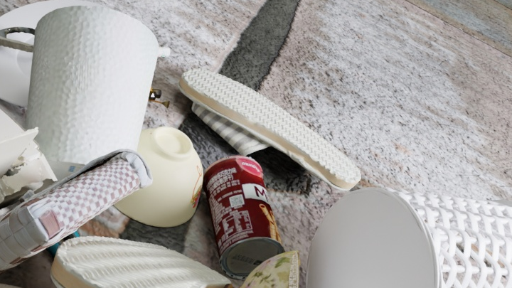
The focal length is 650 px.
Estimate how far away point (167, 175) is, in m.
0.68
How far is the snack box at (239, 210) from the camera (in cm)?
71.0
